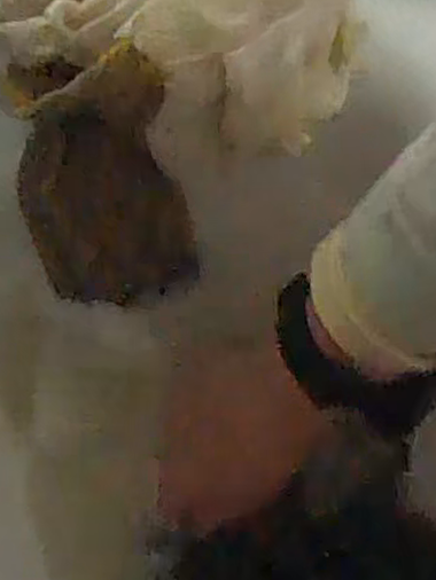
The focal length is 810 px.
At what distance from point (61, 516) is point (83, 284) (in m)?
0.133

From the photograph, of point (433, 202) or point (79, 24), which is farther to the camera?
point (79, 24)

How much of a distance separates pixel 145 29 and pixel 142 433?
0.250 metres

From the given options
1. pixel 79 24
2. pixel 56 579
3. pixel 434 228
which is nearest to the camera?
pixel 434 228

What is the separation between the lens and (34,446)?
1.613ft

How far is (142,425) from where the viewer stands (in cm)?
50.2

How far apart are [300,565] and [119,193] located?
239mm

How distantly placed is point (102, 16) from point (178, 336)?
0.207m

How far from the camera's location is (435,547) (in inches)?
18.69

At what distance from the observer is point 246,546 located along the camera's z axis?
0.492 m

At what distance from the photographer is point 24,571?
0.473 meters

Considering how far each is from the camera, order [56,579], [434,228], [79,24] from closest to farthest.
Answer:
1. [434,228]
2. [79,24]
3. [56,579]

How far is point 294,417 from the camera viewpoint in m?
0.499

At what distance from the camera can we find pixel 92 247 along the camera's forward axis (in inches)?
18.26

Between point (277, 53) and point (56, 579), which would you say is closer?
point (277, 53)

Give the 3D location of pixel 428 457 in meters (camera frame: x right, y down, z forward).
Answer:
(0.123, 0.096, 0.480)

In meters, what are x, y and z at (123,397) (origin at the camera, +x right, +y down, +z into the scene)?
(-0.056, 0.063, 0.500)

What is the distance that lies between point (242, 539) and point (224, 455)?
0.048 m

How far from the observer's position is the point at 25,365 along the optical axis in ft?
1.613

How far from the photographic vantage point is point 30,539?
18.90 inches

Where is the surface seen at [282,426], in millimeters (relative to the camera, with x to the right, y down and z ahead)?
(40, 81, 499)

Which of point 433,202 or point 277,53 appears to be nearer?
point 433,202

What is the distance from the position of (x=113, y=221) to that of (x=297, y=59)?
0.444 feet
